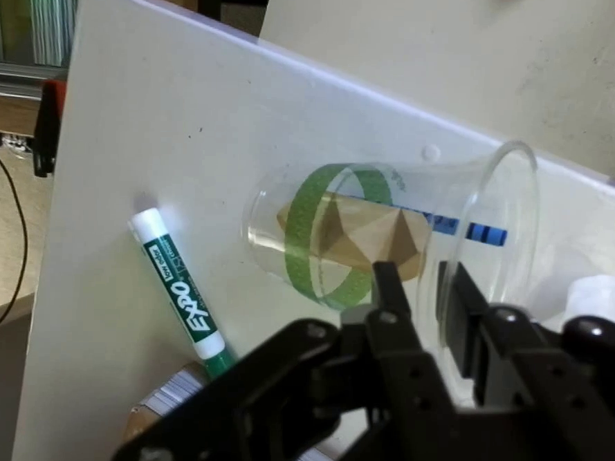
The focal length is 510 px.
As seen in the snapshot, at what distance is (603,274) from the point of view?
8.67 inches

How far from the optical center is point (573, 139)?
40.1 cm

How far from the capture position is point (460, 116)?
43.2 cm

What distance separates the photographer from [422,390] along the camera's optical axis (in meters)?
0.092

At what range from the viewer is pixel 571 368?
0.097 m

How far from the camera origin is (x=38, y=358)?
0.380m

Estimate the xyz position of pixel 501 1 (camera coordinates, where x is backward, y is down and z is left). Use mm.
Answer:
(-397, -183, -155)

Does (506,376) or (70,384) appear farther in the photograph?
(70,384)

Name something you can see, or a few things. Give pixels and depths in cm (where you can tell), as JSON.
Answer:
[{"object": "clear cup", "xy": [410, 184]}, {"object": "green band", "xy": [299, 226]}, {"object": "blue strip", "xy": [485, 234], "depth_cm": 22.7}, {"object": "raised worktop", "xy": [160, 116], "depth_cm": 29.0}]

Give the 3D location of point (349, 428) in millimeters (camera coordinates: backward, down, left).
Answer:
(-296, 116, -25)

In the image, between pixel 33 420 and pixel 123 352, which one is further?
pixel 33 420

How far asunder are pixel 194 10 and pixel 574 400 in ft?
1.832

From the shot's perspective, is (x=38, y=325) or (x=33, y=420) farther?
(x=33, y=420)

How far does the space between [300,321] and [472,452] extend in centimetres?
5.4

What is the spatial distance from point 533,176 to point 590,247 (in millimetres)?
41

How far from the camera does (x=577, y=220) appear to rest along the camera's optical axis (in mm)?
219

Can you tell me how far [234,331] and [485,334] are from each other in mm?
206

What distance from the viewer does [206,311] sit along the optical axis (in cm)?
30.3
